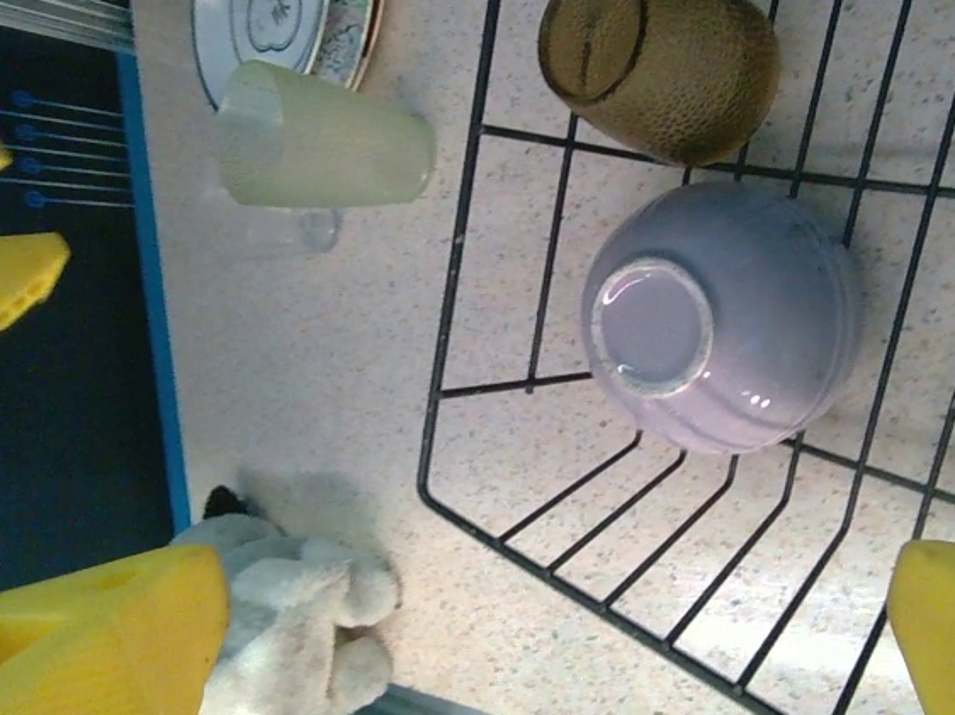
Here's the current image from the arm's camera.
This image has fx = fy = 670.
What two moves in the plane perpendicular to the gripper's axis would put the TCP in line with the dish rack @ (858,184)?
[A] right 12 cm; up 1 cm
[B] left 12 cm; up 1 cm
[A] right 12 cm; up 1 cm
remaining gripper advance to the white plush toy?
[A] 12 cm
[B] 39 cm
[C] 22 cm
[C] 22 cm
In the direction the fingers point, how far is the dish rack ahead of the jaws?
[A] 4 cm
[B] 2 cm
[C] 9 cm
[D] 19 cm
[D] 19 cm
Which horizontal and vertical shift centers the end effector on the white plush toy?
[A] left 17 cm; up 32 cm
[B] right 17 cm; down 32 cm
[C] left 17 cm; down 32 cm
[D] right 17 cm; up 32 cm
[C] left 17 cm; down 32 cm
